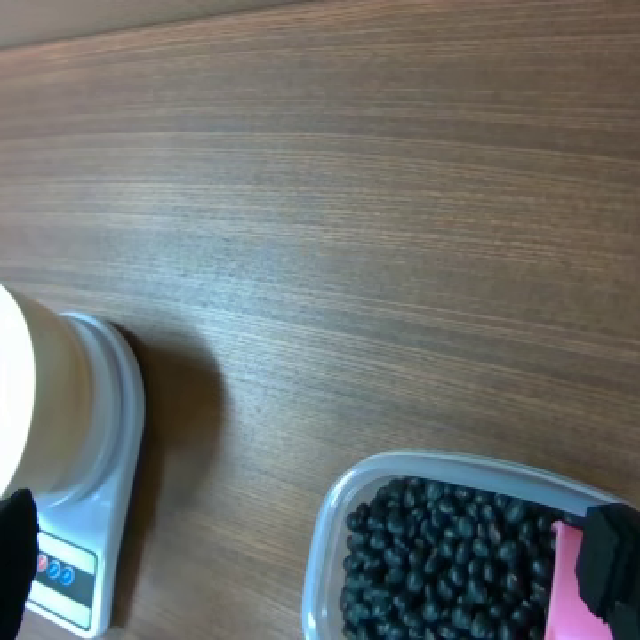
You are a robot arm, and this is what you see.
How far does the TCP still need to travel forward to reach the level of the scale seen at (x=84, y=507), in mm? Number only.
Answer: 237
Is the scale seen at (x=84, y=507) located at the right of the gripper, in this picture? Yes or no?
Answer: no
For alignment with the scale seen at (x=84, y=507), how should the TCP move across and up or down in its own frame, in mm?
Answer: 165 to the left and 215 down
